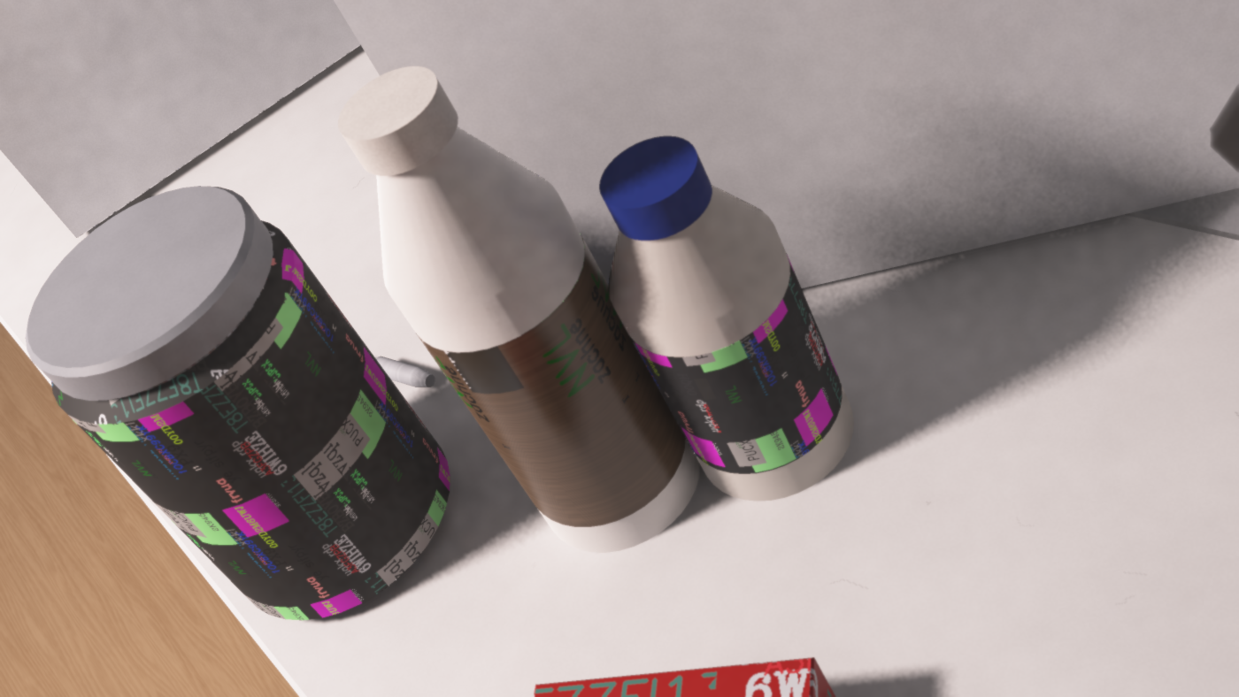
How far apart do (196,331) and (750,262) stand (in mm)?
164

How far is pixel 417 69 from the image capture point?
16.28 inches

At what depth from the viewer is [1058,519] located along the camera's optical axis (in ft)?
1.47

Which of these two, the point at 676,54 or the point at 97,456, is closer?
the point at 676,54

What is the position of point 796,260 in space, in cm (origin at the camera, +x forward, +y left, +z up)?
(54.1, -6.4, 3.2)

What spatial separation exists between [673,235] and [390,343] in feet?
0.74

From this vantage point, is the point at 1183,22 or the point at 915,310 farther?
the point at 915,310

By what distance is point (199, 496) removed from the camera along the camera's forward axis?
478 mm

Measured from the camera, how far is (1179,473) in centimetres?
44.3

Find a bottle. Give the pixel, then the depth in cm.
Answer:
[722,325], 43.7 cm

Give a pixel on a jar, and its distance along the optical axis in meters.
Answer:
(241,402), 0.458 meters

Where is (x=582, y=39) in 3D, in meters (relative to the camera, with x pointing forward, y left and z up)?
(0.476, 0.012, 0.098)

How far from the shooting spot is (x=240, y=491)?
0.48 m

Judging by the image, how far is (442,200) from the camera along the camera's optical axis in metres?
0.41

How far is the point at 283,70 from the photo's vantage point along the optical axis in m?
0.78

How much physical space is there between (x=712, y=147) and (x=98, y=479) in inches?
52.39

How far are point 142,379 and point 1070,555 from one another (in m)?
0.28

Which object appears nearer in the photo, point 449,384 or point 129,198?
point 449,384

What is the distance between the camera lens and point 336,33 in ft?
2.57
